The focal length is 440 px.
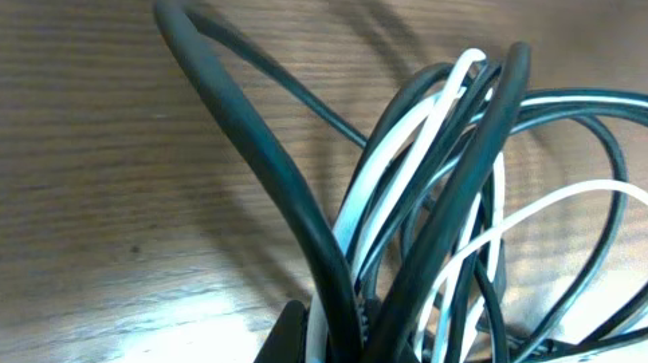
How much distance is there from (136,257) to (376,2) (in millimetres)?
131

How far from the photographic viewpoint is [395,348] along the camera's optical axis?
68mm

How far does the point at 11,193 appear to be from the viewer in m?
0.121

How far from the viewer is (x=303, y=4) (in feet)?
0.527

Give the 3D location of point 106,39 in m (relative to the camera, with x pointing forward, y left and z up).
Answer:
(0.132, 0.066, 0.043)

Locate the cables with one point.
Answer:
(443,189)

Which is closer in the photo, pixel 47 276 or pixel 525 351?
pixel 47 276

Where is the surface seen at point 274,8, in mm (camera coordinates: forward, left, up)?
(156, 18, 62)

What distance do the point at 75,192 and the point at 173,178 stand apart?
0.091 feet

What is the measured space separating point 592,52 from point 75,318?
0.271 meters

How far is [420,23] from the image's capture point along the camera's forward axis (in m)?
0.184

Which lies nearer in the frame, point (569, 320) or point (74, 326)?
point (74, 326)

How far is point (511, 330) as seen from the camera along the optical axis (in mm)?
206

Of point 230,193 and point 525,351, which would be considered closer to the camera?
point 230,193

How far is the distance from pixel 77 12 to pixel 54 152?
0.138 feet

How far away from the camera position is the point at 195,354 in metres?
0.142

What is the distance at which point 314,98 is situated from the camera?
0.529 feet

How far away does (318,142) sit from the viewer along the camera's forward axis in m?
0.162
